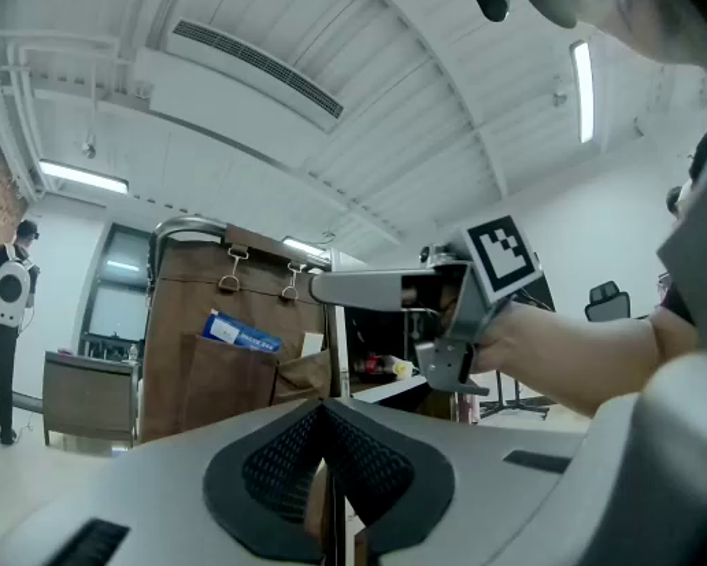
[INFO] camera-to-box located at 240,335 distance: 23 cm
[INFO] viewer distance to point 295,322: 34 cm
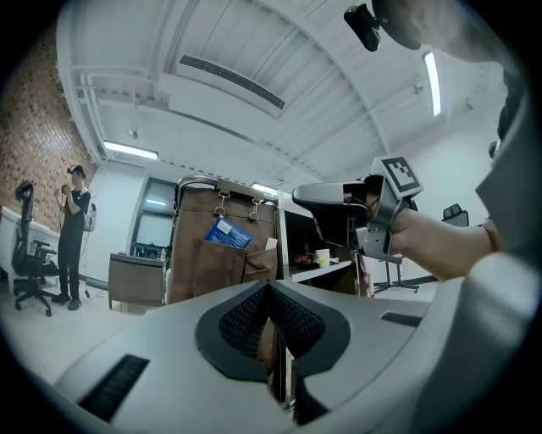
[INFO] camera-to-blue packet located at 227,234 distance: 29 cm
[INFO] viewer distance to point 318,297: 7 cm
